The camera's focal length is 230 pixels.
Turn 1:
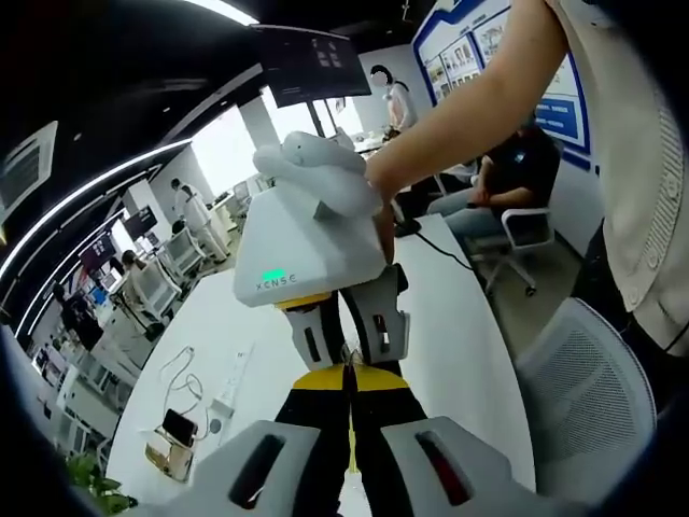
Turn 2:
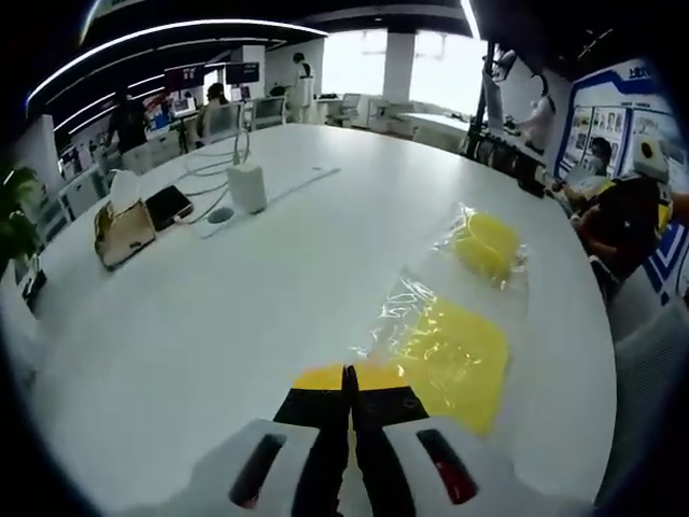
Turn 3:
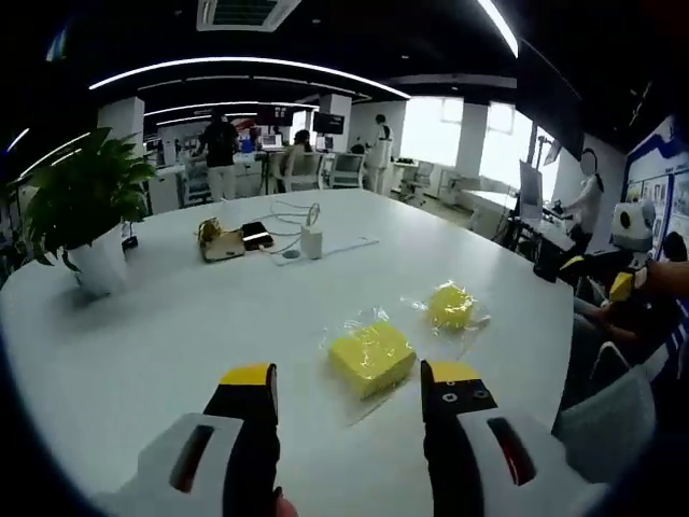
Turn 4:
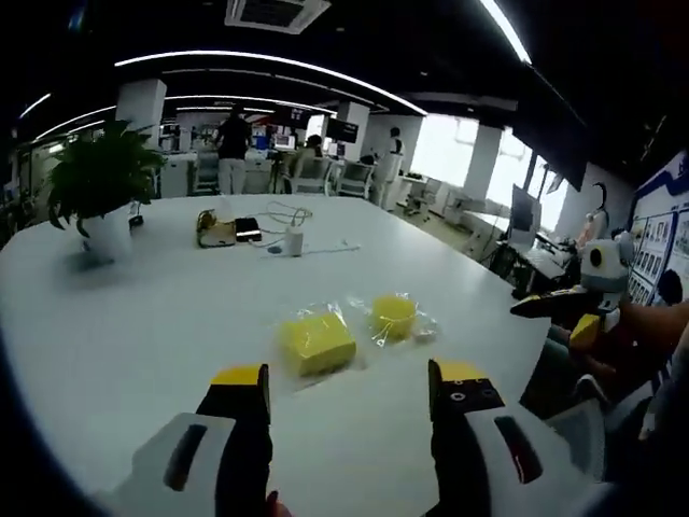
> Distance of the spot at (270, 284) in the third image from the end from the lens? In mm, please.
about 200mm
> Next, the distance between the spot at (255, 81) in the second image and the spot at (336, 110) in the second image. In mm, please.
about 1936mm
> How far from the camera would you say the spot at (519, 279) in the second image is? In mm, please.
about 225mm
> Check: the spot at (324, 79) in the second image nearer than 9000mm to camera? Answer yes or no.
yes
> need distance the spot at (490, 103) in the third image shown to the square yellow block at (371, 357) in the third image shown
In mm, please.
about 5414mm
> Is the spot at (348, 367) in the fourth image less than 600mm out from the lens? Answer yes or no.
yes
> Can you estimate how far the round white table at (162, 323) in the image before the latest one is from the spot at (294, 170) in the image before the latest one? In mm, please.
about 2516mm
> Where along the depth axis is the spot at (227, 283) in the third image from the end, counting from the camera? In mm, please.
about 197mm
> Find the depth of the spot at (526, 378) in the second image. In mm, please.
about 132mm
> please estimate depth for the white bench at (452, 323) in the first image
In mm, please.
about 405mm
